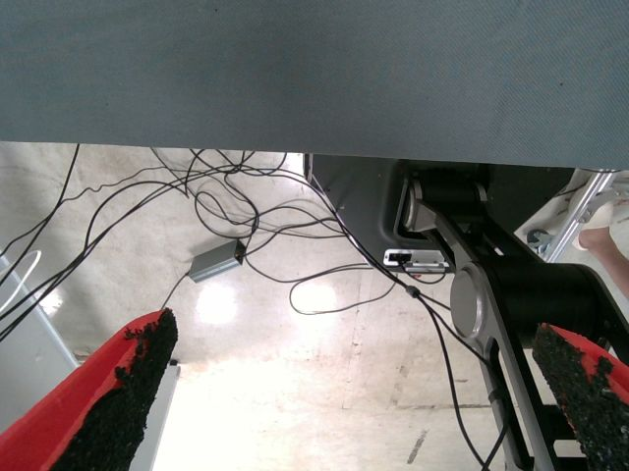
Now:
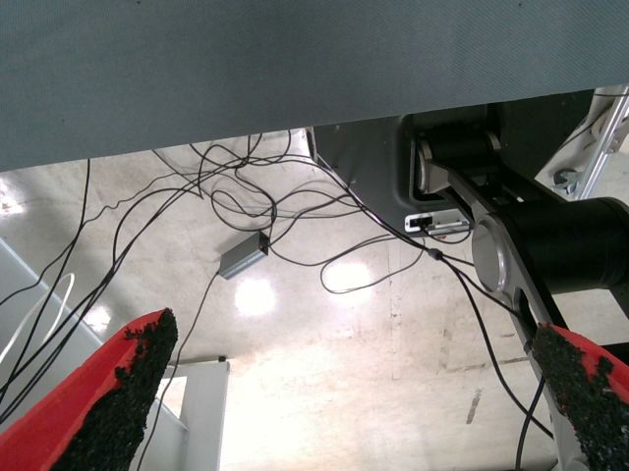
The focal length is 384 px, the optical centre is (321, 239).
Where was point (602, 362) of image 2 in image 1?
on the gripper
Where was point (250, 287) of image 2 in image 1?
[217, 293]
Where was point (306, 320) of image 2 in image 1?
[267, 336]
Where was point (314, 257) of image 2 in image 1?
[286, 274]
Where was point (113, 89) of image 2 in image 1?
[166, 85]
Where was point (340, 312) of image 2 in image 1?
[303, 333]
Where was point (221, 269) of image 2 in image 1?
[192, 271]
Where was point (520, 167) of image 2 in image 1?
[502, 221]
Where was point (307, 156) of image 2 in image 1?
[299, 174]
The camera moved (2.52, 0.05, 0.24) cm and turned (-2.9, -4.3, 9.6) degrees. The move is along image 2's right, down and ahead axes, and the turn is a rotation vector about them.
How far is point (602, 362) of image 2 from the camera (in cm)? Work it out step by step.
Same point in image 1: it moves with the camera, so can't triangulate
Depth ≈ 7.4 cm
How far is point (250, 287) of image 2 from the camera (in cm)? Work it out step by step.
Same point in image 1: (217, 293)
Lens distortion: small
Without the rotation = (217, 293) rotated by (2.9, 4.3, -9.6) degrees = (256, 286)
Parallax in x = 256 − 250 = 6 px, too small to triangulate
Depth ≈ 166.0 cm
